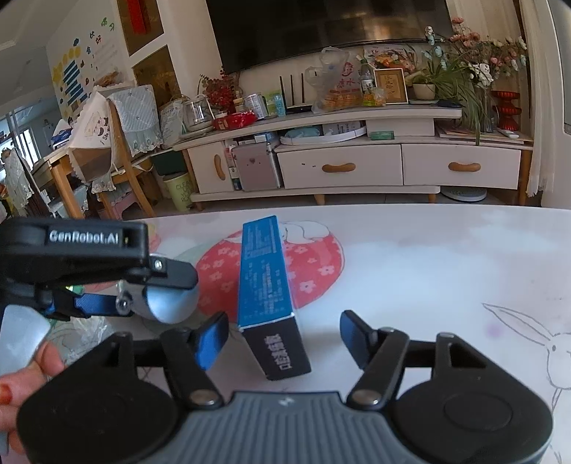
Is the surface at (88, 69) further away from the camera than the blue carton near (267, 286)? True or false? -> true
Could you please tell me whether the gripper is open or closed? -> The gripper is open.
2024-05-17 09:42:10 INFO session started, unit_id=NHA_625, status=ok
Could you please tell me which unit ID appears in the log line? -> NHA_625
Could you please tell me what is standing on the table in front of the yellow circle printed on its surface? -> The circle is red; a blue block-like object.
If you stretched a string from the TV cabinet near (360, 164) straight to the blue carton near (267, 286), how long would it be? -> 106.7 cm
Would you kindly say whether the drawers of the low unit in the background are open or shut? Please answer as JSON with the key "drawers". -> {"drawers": "shut"}
